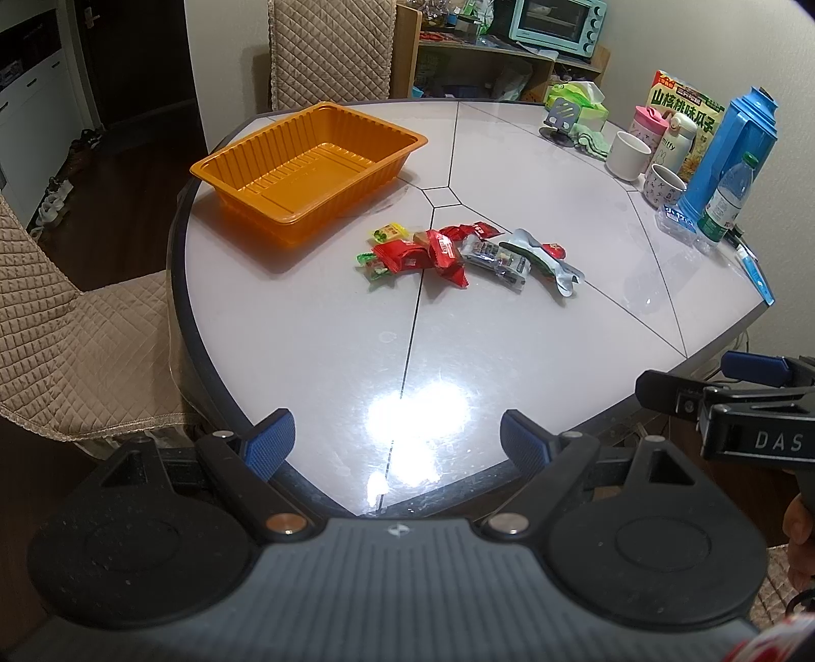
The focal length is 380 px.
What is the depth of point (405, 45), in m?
1.02
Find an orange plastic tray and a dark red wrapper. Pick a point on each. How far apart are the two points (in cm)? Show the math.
Orange plastic tray: at (293, 175), depth ~ 53.3 cm
Dark red wrapper: at (400, 256), depth ~ 41.6 cm
Difference across the image ~ 22.1 cm
Depth difference = 53.3 - 41.6 = 11.7 cm
Total distance = sqrt(difference across the image**2 + depth difference**2) = sqrt(22.1**2 + 11.7**2) = 25.0 cm
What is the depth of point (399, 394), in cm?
35.3
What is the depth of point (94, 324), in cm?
70.7
